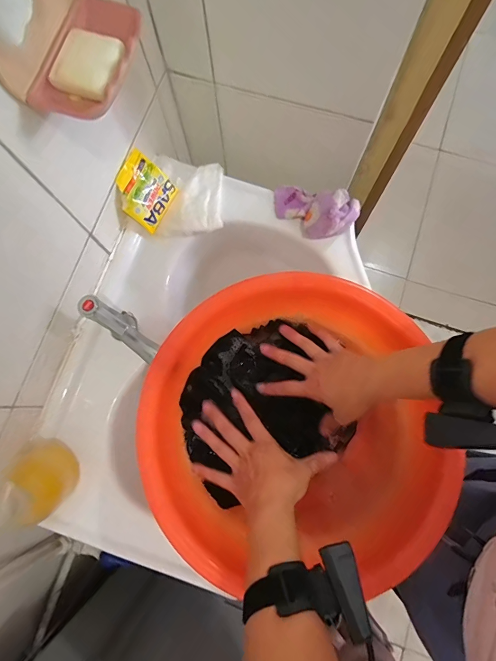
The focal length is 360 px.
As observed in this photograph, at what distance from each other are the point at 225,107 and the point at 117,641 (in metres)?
0.95

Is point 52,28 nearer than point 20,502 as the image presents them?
Yes

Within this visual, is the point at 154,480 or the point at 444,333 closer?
the point at 154,480

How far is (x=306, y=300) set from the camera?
0.48 m

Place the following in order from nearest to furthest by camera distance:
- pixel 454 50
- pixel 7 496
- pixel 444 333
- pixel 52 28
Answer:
pixel 52 28, pixel 7 496, pixel 454 50, pixel 444 333

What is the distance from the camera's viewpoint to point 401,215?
163.1 centimetres

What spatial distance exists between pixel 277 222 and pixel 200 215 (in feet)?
0.41

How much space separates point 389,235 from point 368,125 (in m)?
1.29

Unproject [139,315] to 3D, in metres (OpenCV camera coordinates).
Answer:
(-0.172, -0.024, 0.576)

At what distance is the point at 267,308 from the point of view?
1.643 feet

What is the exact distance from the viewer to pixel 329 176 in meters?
0.68

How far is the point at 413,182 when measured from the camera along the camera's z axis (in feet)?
4.94

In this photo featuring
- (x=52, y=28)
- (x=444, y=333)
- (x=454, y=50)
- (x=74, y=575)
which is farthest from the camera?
(x=444, y=333)

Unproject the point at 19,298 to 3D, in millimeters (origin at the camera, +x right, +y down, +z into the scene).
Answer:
(-273, -39, 435)

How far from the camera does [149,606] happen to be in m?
0.74

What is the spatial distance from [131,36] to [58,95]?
0.300 ft

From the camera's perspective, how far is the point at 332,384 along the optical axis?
0.44 metres

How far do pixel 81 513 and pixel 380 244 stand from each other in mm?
1679

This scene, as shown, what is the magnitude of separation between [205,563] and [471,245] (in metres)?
1.66

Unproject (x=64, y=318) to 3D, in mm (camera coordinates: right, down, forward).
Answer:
(-267, -17, 529)

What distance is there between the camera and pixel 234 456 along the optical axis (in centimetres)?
43.9

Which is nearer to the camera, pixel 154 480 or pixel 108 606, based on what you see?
pixel 154 480

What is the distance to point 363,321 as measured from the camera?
46.8 centimetres
